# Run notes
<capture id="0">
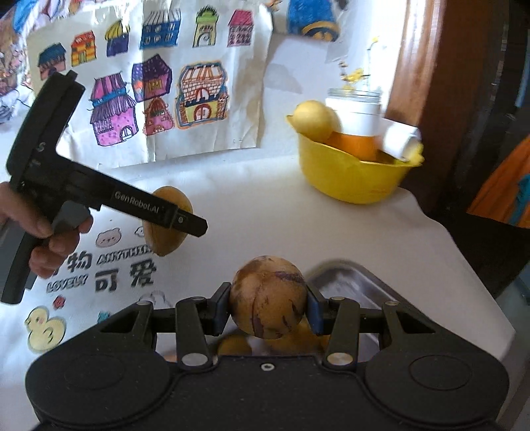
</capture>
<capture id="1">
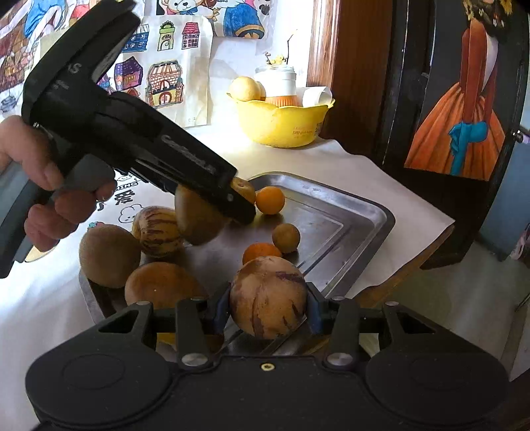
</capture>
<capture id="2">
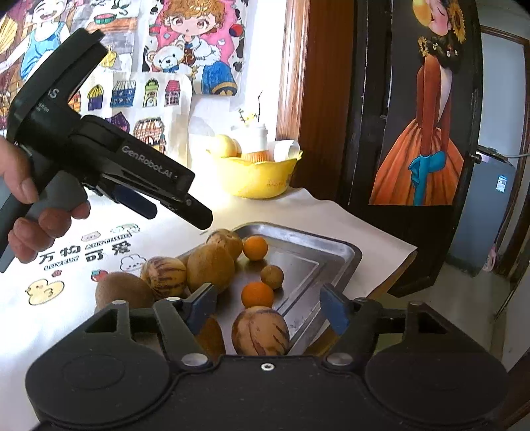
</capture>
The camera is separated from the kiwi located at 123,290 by 198 mm.
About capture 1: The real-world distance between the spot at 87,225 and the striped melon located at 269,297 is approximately 275 mm.
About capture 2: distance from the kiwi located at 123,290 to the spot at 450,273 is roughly 1827 mm
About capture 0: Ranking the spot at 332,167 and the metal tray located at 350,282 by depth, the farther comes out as the spot at 332,167.
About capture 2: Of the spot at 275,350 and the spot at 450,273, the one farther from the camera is the spot at 450,273.
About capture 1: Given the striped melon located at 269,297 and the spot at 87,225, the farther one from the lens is the spot at 87,225.
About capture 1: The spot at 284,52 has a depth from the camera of 463 mm.
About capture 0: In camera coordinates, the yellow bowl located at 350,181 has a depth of 307 mm.
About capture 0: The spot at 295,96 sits 382 mm from the camera.
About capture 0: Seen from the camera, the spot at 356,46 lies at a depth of 331 mm.
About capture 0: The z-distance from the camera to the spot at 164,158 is 361 mm.
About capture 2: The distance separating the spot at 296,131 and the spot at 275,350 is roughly 525 mm.
